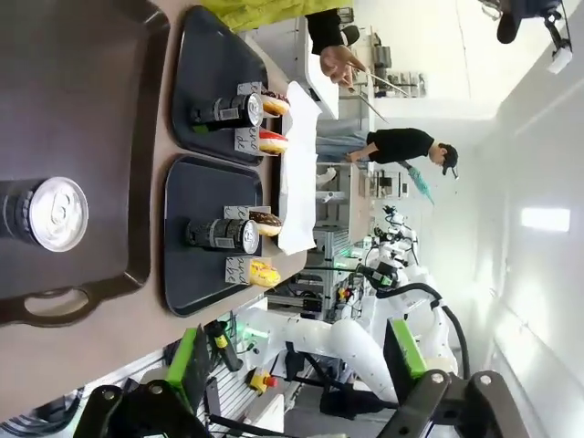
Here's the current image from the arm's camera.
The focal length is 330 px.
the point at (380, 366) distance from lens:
91.8 centimeters
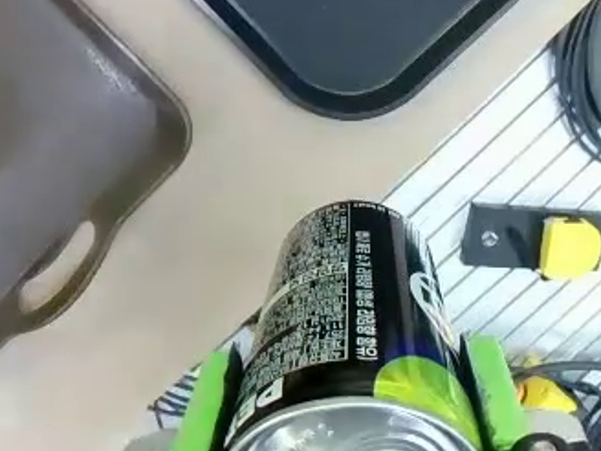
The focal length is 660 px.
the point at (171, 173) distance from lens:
38.4 centimeters
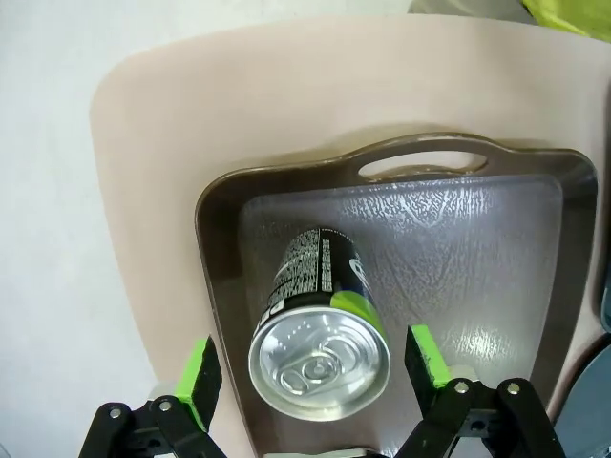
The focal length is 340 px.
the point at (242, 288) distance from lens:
23.5 centimeters
